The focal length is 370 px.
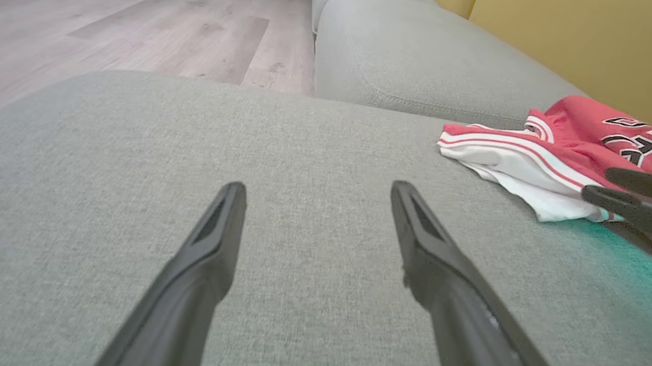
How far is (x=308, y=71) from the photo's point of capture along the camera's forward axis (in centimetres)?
153.3

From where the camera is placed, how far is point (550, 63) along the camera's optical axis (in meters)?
0.977

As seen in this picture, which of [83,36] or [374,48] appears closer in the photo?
[374,48]

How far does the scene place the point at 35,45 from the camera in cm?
121.2

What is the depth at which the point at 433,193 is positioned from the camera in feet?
0.891

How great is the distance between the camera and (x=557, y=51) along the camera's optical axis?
0.960 m

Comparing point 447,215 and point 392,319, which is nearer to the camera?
point 392,319

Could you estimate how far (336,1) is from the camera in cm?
126.6

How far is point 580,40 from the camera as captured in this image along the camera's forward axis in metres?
0.887

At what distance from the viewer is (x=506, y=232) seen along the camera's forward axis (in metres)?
0.251

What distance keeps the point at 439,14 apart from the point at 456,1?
46.8 cm

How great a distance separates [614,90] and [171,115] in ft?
2.952

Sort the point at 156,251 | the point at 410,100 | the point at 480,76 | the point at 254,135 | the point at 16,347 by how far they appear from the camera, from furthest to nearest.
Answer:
the point at 480,76 → the point at 410,100 → the point at 254,135 → the point at 156,251 → the point at 16,347

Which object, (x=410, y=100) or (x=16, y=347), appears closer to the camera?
(x=16, y=347)

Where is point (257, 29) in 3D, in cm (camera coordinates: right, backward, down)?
(-36.7, -191.8, -82.9)

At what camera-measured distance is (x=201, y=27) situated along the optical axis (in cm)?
174.5

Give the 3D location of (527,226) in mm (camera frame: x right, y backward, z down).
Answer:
(142, -260, 31)

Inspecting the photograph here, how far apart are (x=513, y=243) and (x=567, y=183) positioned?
7.5cm

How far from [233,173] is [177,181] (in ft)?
0.122

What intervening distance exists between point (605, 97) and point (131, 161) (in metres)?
0.941

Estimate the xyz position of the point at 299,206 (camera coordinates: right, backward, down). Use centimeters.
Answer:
(-1.7, -23.4, 1.5)

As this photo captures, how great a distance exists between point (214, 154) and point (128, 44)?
1426 mm

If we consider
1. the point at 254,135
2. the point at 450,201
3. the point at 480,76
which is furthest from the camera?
the point at 480,76
